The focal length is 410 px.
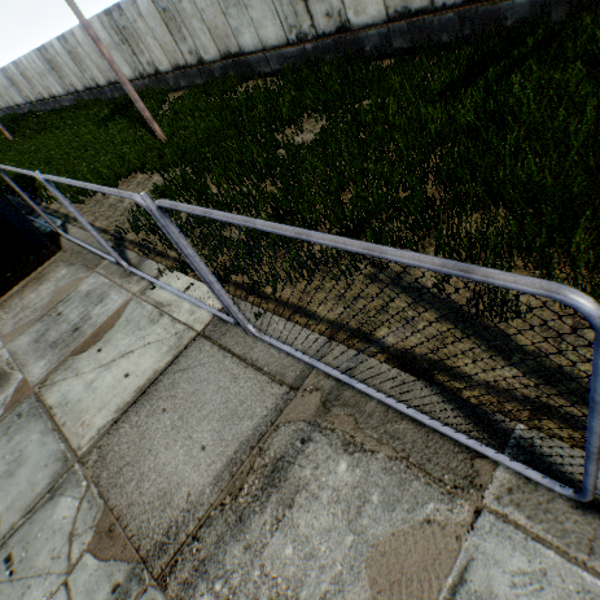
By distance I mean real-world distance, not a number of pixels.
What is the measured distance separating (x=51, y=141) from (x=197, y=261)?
19.0 m

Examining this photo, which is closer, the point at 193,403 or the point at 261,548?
the point at 261,548

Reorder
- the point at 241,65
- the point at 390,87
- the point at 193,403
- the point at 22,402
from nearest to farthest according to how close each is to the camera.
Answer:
the point at 193,403, the point at 22,402, the point at 390,87, the point at 241,65

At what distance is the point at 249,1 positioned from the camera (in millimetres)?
12033

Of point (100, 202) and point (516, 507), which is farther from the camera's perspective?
point (100, 202)

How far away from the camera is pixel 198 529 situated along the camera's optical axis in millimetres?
3895

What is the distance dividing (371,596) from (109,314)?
5775mm

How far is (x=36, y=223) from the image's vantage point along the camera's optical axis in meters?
12.3

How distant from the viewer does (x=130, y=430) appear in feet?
16.6

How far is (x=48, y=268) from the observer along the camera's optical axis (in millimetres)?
9505

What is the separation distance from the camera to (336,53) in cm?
1144

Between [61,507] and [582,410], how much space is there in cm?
523

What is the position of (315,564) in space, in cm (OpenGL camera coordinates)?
(12, -201, -331)

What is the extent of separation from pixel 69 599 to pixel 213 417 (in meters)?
1.92

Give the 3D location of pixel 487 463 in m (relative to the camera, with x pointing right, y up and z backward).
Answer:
(1.46, -1.25, -3.27)

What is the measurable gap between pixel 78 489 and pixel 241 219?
12.7 ft

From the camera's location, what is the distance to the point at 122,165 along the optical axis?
12.4 m

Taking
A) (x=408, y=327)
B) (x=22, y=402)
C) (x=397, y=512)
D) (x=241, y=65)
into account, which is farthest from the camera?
(x=241, y=65)

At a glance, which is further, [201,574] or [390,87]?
[390,87]

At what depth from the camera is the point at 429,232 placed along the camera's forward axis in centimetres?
548

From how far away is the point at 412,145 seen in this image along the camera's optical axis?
6905 millimetres

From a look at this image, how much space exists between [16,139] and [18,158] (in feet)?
27.3

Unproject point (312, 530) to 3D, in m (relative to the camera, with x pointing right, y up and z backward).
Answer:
(0.11, -1.85, -3.48)
